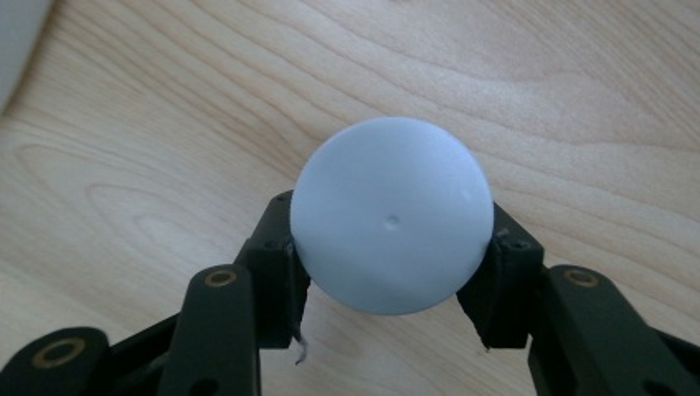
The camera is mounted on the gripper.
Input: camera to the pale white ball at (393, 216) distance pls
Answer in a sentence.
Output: In this image, the depth of the pale white ball at (393, 216) is roughly 74 millimeters.
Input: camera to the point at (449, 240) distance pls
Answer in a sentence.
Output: In this image, the depth of the point at (449, 240) is roughly 75 millimeters.
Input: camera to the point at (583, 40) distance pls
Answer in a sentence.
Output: In this image, the depth of the point at (583, 40) is roughly 119 millimeters.
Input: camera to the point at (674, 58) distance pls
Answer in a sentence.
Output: In this image, the depth of the point at (674, 58) is roughly 119 millimeters.
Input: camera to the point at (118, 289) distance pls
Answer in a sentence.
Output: In this image, the depth of the point at (118, 289) is roughly 145 millimeters.
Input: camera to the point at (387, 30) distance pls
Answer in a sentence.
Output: In this image, the depth of the point at (387, 30) is roughly 121 millimeters.
